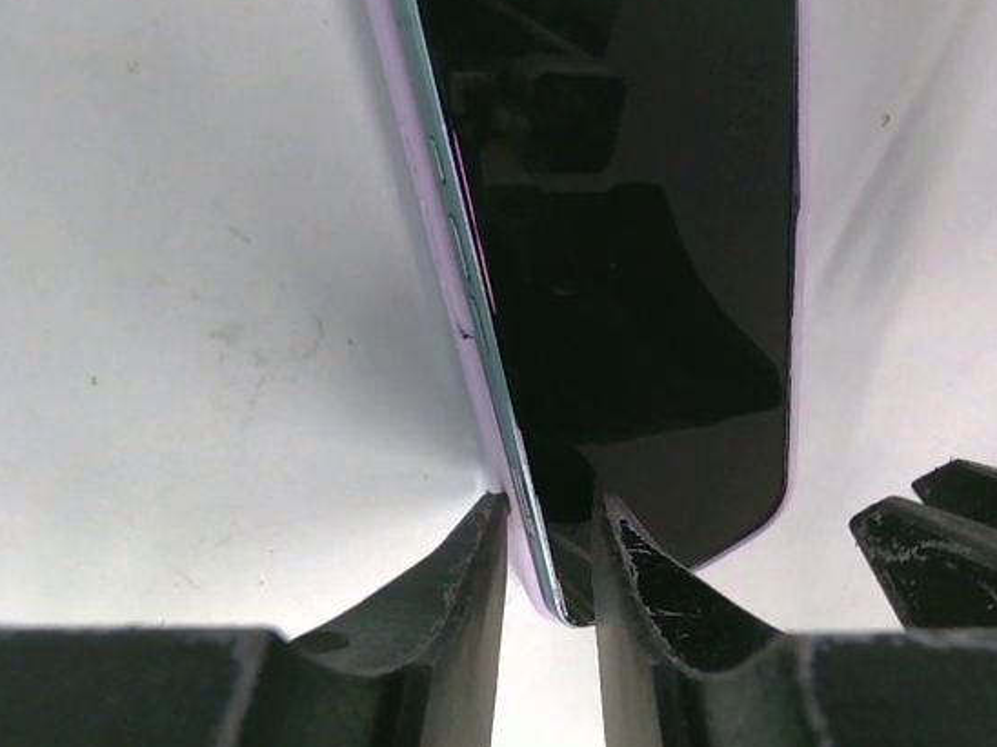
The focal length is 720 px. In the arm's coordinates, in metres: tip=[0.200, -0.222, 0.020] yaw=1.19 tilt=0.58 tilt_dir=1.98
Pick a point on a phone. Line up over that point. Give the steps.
Phone: at (599, 133)
Going straight down, the gripper lands at: (540, 501)
Error right in the image ≈ 0.012 m
Error up in the image ≈ 0.070 m
Image right, in the arm's axes = (cos(yaw), sin(yaw)) = (cos(1.19), sin(1.19)) = (0.372, 0.928)
Image up, in the arm's axes = (-sin(yaw), cos(yaw)) = (-0.928, 0.372)
Move = error right × image right + error up × image up = 0.012 × (0.372, 0.928) + 0.070 × (-0.928, 0.372) = (-0.060, 0.037) m
Goal = tip + move = (0.200, -0.222) + (-0.060, 0.037) = (0.140, -0.185) m
Distance to move = √((-0.060)² + 0.037²) = 0.070 m
Lined up already (within 0.02 m)? 0.070 ≥ 0.02, so no
